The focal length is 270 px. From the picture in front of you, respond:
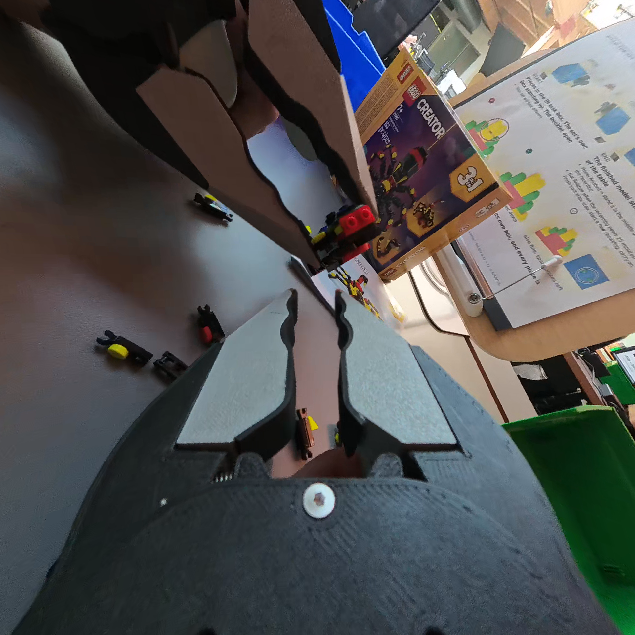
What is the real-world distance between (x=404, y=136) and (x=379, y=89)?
7.8 centimetres

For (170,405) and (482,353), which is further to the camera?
(482,353)

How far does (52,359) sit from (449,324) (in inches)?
16.16

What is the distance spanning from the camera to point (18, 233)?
117mm

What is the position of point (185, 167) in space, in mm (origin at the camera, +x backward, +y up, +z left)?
(-112, 63, 55)

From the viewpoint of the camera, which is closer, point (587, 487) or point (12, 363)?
point (12, 363)

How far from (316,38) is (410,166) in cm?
19.3

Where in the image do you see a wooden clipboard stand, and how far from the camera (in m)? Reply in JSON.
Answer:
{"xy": [506, 343], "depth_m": 0.276}

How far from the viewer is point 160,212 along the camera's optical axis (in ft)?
0.550

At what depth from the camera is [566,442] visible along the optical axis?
39.2 centimetres

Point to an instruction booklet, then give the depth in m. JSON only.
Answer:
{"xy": [360, 292], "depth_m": 0.274}

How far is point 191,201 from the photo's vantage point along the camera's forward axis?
18.8 centimetres

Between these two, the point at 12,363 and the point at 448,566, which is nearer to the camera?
the point at 448,566

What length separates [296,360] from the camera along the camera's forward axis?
0.185 m

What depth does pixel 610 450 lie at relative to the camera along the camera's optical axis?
14.15 inches

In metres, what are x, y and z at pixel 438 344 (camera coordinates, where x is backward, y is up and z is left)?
(-0.342, -0.034, -0.155)

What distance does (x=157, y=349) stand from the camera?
13.2cm

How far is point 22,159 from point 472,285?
34.3 centimetres

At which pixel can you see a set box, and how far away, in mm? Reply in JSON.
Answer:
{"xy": [426, 172], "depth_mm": 261}

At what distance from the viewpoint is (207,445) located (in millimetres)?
63

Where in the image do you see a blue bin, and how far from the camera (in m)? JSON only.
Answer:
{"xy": [354, 51], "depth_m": 0.316}
